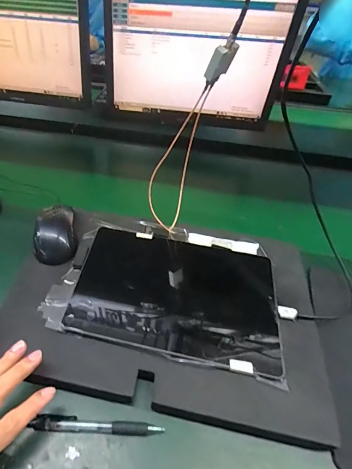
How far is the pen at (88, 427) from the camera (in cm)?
33.5
